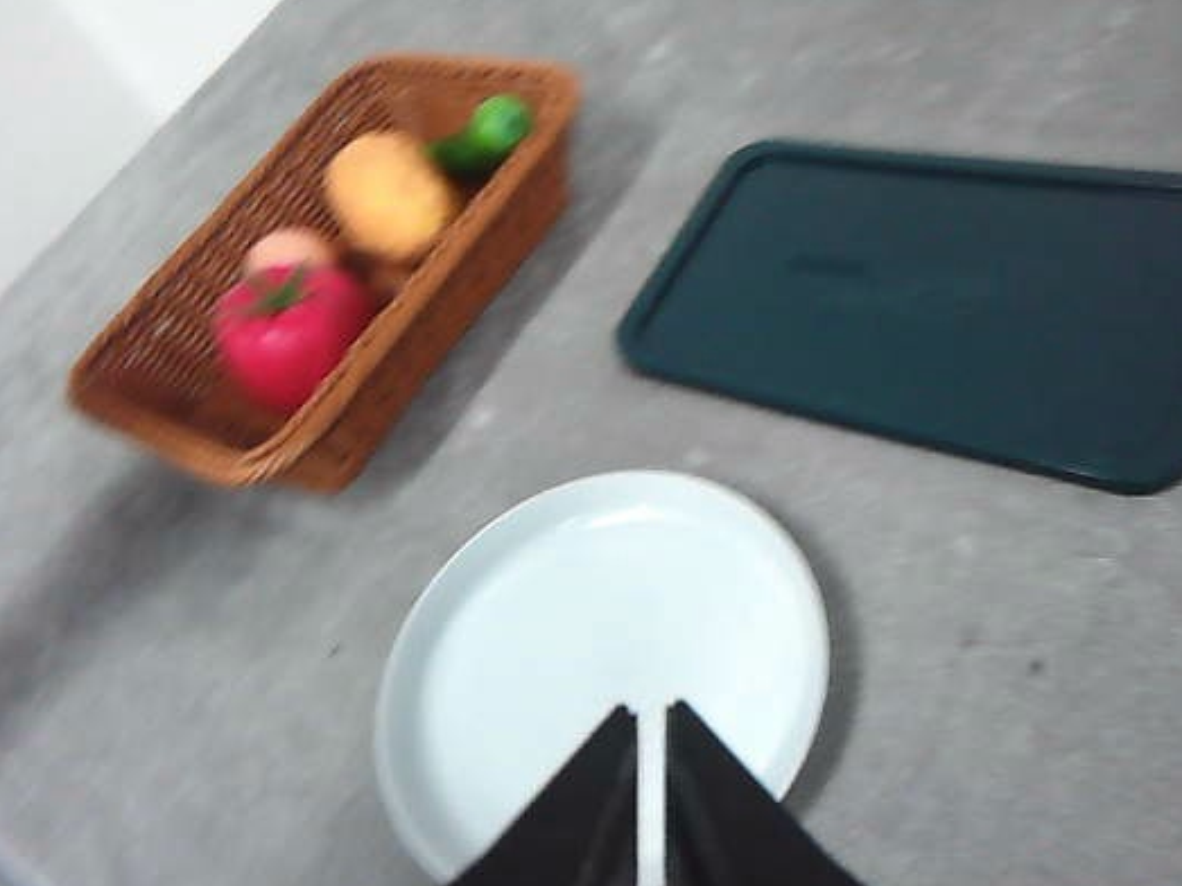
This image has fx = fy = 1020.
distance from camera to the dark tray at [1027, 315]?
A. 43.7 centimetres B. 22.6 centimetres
A
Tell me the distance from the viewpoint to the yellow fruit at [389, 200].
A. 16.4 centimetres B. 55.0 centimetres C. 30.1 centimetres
B
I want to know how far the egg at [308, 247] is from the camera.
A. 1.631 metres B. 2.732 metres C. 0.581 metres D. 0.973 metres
C
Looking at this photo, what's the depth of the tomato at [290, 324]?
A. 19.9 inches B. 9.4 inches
A
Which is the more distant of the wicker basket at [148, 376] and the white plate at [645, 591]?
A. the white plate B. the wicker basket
B
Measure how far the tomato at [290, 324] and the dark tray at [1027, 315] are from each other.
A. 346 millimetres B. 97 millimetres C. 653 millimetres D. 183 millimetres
A
